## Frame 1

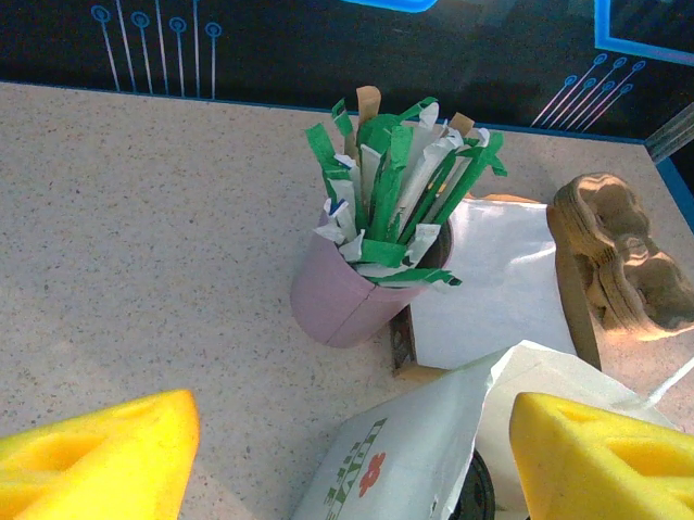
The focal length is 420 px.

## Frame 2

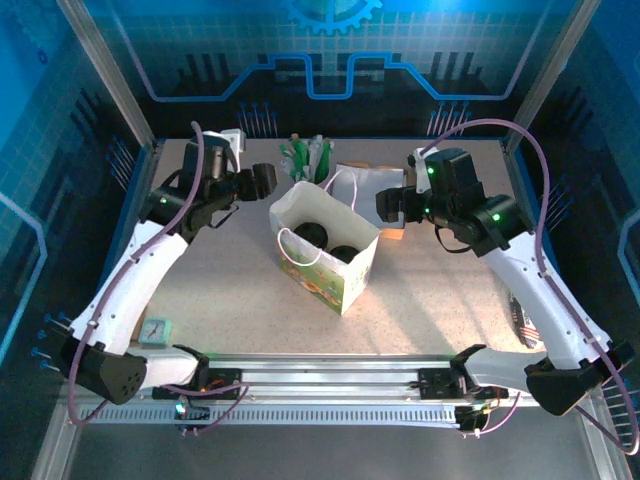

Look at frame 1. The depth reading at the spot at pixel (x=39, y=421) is 33.4 cm.
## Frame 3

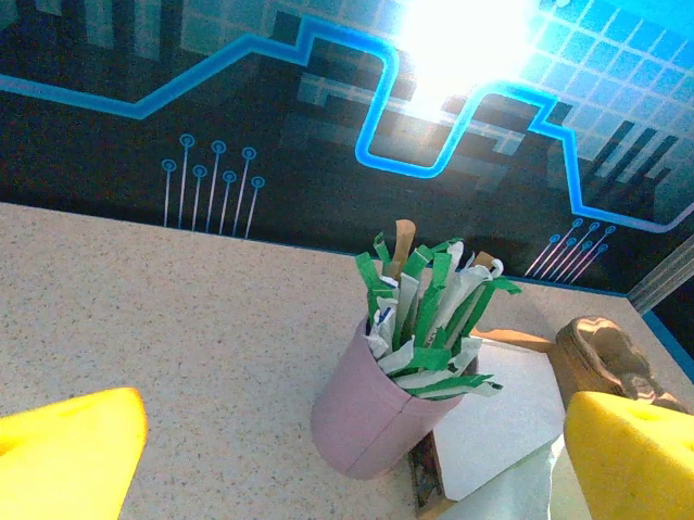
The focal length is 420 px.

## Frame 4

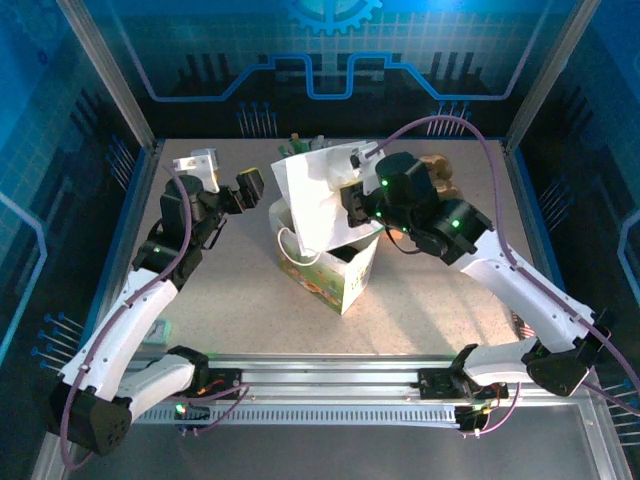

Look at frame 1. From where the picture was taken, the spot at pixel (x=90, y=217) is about 41.9 cm away.
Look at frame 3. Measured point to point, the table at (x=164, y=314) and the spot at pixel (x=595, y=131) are 60.6 cm apart.
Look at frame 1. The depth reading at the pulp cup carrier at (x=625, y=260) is 50.2 cm.
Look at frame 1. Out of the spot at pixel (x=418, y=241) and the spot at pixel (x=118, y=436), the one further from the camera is the spot at pixel (x=418, y=241).
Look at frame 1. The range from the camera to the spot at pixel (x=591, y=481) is 6.3 cm.
